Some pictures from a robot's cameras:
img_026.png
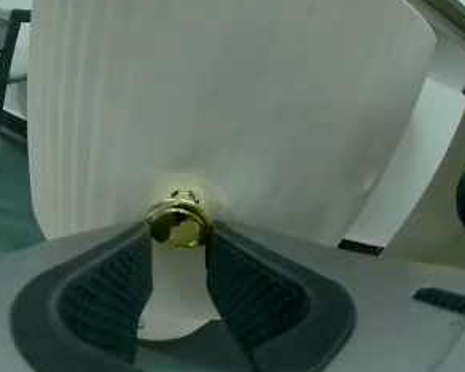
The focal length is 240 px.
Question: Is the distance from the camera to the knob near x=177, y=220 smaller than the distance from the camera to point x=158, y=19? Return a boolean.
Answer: False

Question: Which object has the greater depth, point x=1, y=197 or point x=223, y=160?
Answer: Point x=1, y=197.

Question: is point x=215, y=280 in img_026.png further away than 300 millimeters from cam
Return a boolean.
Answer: False

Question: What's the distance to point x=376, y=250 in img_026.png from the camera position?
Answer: 1064 millimeters.

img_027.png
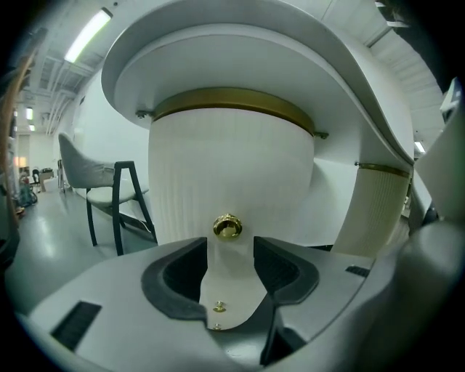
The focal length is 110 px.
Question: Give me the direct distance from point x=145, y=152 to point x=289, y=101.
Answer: 958 millimeters.

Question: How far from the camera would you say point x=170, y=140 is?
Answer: 115 millimeters.

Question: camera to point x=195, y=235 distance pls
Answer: 129 millimeters.

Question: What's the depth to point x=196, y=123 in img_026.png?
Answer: 104 millimeters.

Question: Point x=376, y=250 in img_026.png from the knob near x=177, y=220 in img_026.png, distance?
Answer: 1188 millimeters.

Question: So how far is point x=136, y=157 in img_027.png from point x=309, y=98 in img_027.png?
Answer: 1074 millimeters.

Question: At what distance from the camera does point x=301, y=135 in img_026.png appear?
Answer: 118 millimeters.

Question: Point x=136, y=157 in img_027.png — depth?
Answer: 720 millimeters.

